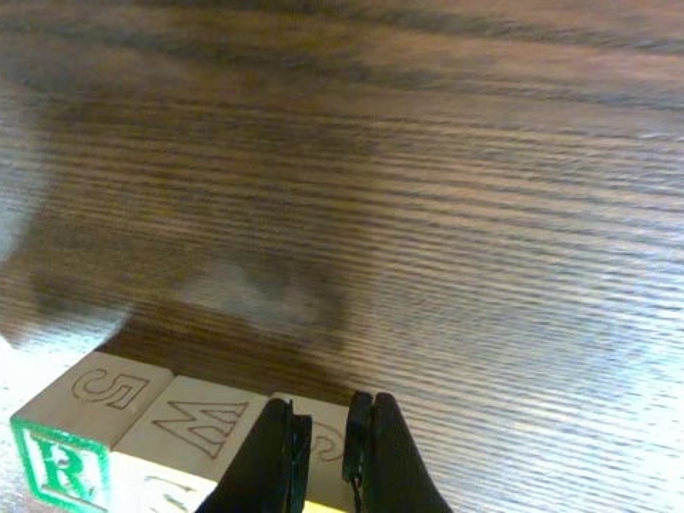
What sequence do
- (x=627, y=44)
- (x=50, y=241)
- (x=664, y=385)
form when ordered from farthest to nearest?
(x=50, y=241) > (x=664, y=385) > (x=627, y=44)

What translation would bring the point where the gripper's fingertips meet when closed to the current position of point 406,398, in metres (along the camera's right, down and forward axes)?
(0.025, 0.000, 0.022)

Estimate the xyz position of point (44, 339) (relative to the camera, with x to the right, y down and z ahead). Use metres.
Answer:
(-0.095, 0.027, 0.140)

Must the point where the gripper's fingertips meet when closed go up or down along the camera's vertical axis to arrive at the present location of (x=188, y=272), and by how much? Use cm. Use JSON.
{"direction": "up", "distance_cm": 3.0}

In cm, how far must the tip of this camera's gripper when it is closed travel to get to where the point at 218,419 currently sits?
3.2

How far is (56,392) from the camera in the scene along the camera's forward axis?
0.385 ft

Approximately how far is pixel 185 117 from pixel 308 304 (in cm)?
5.2

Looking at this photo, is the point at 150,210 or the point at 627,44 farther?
the point at 150,210

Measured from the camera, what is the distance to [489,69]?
0.279 feet

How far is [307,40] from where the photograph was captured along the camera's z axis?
0.089 meters

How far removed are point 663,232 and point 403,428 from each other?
0.059 metres

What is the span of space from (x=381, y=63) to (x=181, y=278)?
0.072m

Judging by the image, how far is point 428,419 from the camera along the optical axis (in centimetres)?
11.7

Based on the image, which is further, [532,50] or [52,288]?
[52,288]

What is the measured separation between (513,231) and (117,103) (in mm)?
92

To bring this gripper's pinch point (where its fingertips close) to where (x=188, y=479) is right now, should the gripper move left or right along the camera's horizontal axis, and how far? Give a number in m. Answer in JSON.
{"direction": "left", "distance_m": 0.026}

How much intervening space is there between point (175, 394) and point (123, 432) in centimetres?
1.7

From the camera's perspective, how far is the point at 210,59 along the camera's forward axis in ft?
0.311

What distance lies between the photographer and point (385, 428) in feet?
0.248

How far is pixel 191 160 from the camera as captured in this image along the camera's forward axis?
104 mm

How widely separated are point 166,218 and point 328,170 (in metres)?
0.044

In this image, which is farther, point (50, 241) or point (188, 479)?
point (50, 241)

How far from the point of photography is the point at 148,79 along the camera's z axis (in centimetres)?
9.9

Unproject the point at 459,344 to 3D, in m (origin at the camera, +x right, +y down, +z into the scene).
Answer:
(0.026, 0.020, 0.107)

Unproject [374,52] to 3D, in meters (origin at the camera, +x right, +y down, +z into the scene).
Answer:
(0.006, -0.039, 0.088)

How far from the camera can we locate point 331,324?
0.370ft

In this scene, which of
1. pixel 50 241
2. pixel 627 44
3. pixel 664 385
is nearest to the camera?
pixel 627 44
